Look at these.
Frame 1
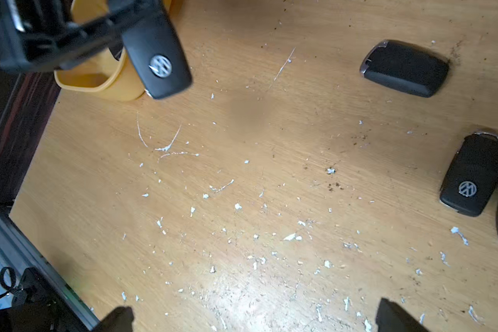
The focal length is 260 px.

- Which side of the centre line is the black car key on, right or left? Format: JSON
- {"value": "right"}
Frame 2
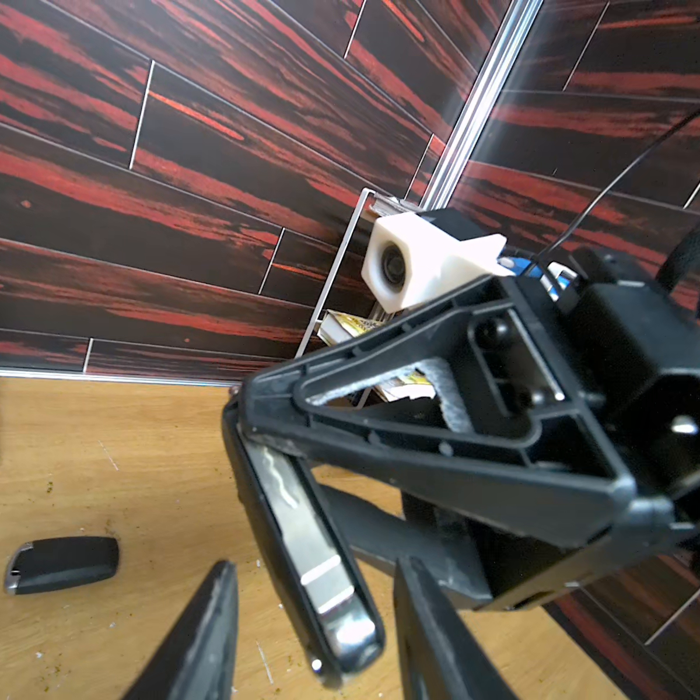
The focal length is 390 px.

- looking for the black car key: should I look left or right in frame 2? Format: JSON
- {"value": "left"}
